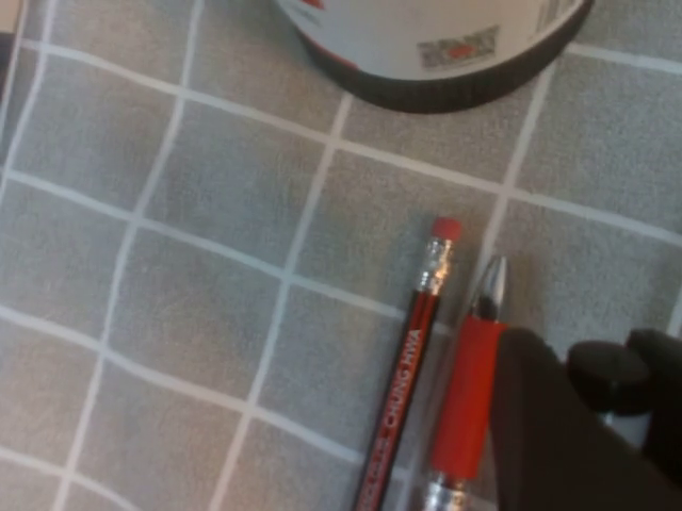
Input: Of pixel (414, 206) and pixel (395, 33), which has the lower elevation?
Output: Pixel (414, 206).
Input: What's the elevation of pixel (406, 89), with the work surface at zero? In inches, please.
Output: Around 0.8 in.
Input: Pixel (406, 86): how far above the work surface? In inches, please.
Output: Around 0.9 in.
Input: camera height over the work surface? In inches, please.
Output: Around 6.9 in.
